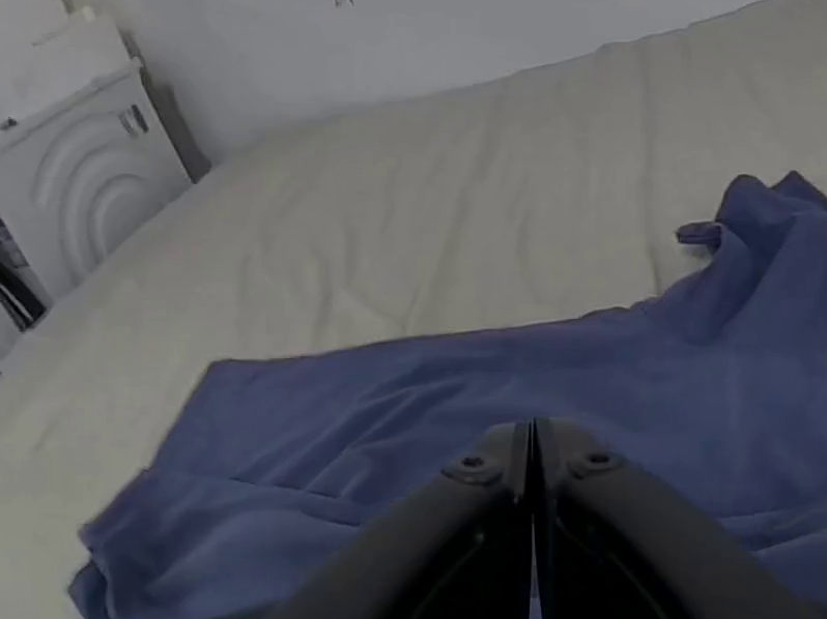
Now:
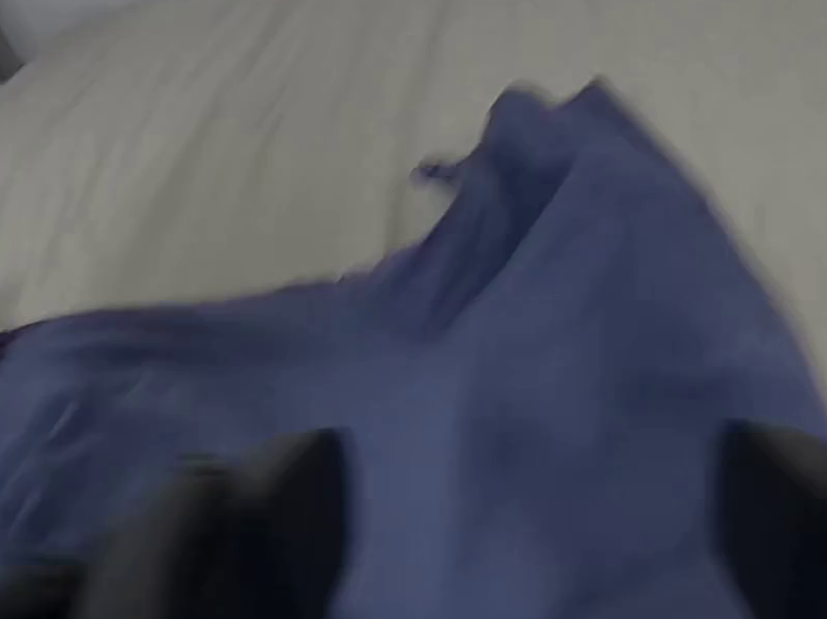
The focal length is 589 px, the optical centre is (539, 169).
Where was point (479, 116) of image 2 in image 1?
[714, 198]
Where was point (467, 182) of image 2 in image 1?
[726, 240]
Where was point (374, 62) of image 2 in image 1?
[603, 165]
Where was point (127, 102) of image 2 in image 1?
[364, 195]
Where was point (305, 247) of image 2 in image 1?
[585, 293]
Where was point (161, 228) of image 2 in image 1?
[441, 285]
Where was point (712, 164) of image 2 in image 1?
out of view
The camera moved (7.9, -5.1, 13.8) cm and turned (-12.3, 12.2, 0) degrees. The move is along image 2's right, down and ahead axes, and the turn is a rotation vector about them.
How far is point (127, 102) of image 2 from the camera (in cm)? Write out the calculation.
In image 1: (364, 195)
Lens distortion: too large to triangulate
Depth ≈ 59.6 cm
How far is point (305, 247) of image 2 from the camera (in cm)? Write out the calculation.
In image 1: (585, 293)
Lens distortion: too large to triangulate
Depth ≈ 34.6 cm
